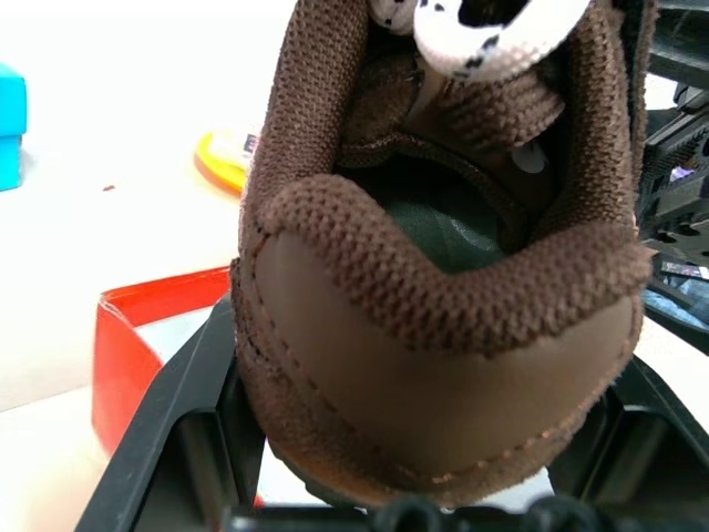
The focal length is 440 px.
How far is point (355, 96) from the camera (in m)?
0.067
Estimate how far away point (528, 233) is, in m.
0.064
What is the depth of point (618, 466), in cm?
6.6
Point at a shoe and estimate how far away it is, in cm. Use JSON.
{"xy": [412, 124], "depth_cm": 6.4}
